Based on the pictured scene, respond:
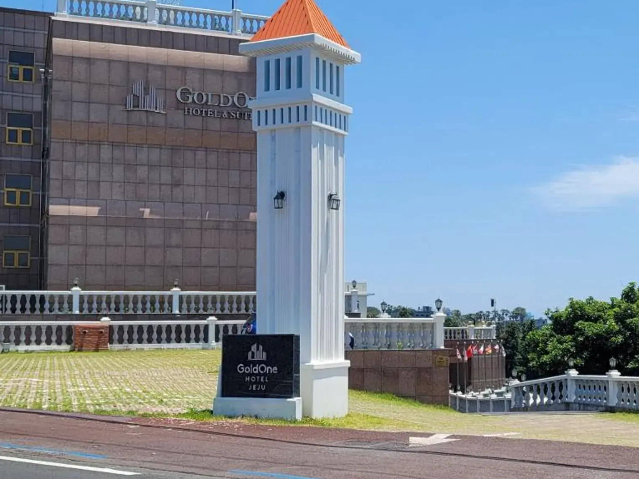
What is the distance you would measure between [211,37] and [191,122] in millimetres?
3355

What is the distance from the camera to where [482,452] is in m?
11.5

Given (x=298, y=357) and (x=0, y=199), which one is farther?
(x=0, y=199)

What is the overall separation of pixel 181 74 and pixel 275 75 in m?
21.4

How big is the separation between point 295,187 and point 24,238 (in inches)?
1010

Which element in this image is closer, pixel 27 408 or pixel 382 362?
pixel 27 408

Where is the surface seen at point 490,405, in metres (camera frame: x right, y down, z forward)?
(4.79, 4.67, 26.88)

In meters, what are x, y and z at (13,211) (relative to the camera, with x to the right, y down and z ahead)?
(-11.54, -1.04, 38.53)

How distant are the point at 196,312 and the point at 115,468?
2252 cm

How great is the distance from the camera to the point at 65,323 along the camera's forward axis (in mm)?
29240

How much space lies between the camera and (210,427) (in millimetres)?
13788

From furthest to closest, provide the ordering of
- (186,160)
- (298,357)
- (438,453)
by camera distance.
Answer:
(186,160) → (298,357) → (438,453)

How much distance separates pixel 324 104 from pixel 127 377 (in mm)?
8679

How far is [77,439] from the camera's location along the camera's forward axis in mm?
12453

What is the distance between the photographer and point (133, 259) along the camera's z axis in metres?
36.0

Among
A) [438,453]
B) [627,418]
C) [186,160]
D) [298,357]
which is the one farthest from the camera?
[186,160]

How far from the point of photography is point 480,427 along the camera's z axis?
16707 mm

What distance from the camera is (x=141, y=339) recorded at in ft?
98.2

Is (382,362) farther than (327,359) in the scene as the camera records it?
Yes

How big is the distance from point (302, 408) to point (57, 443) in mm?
4003

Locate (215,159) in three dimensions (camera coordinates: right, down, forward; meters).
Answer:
(-3.83, -2.99, 36.91)

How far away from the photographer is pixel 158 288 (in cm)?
3583

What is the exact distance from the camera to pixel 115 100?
3599cm
